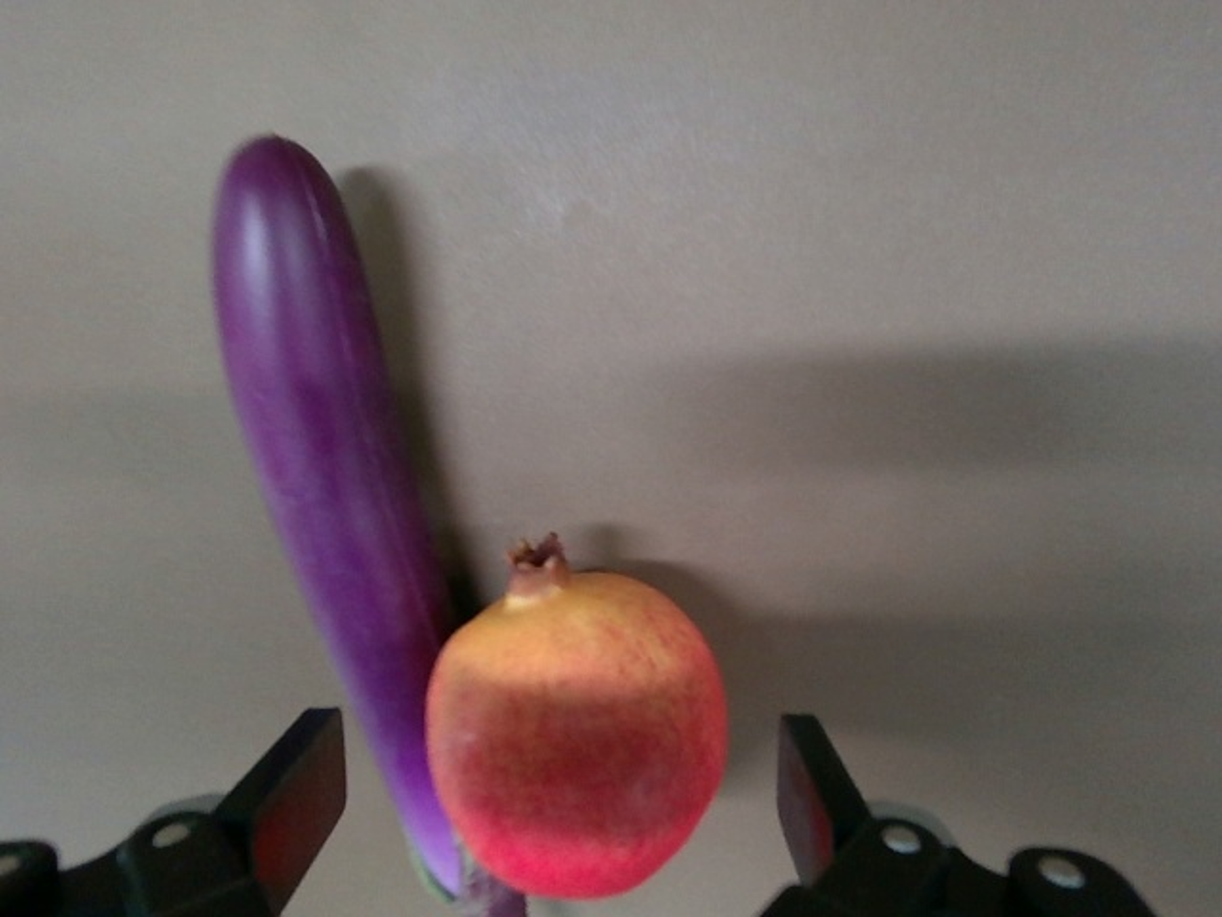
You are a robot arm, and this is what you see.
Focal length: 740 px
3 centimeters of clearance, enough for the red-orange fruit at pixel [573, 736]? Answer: Nope
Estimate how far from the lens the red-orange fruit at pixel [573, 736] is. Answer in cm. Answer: 16 centimeters
